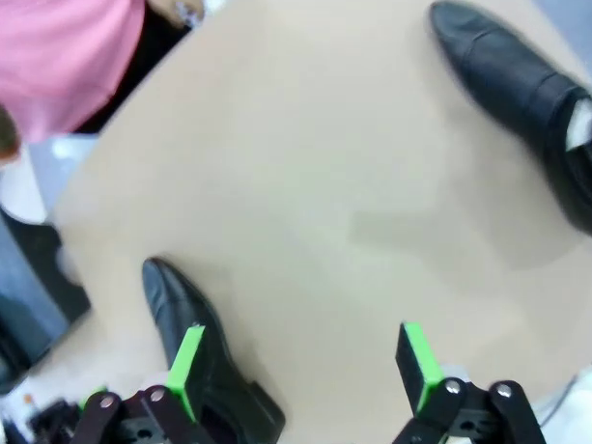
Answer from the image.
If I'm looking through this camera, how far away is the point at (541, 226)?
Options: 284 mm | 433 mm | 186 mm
284 mm
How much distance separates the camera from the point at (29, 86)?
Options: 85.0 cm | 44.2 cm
44.2 cm
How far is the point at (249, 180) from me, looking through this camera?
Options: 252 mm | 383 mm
383 mm
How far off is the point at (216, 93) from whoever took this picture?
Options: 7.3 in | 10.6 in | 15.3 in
15.3 in
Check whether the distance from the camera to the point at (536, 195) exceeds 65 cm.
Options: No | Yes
No
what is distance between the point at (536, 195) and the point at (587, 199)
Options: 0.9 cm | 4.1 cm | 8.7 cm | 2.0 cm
8.7 cm
